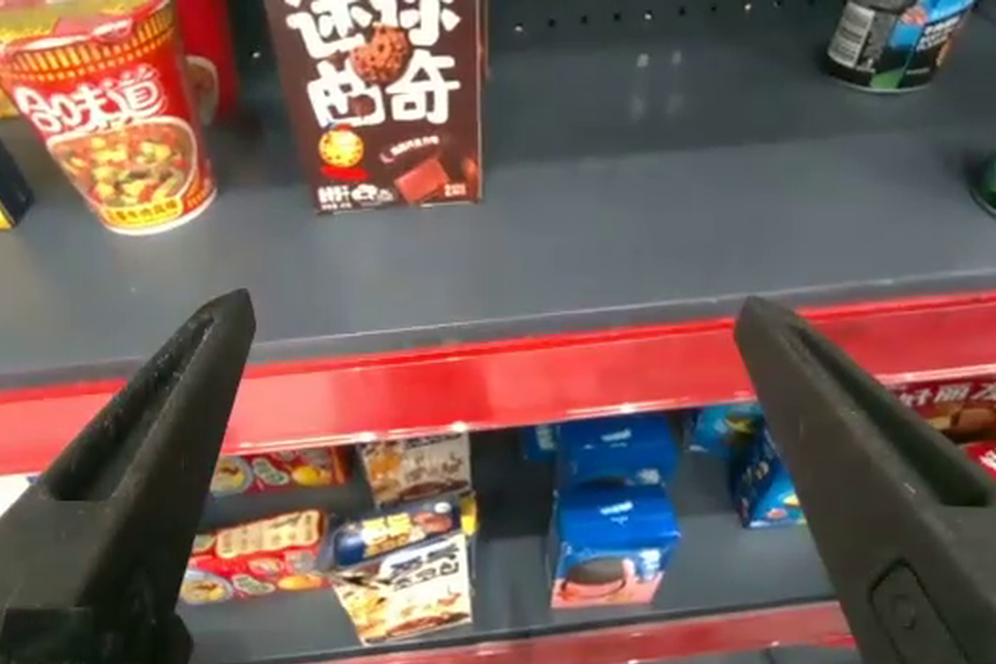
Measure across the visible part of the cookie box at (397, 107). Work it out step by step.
True size ≈ 8.9 cm
Endpoints: (289, 107), (480, 107)
Size in the image = 480 − 289 = 191 px
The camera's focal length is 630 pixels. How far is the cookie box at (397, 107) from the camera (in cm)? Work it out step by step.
Distance from the camera = focal length × true size / size in the image = 630 × 8.9 / 191 = 29.4 cm
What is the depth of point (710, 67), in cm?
43.1
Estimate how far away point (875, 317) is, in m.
0.280
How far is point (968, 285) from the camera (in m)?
0.280
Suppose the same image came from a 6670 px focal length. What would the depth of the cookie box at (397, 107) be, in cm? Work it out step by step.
Distance from the camera = focal length × true size / size in the image = 6670 × 8.9 / 191 = 310.8 cm
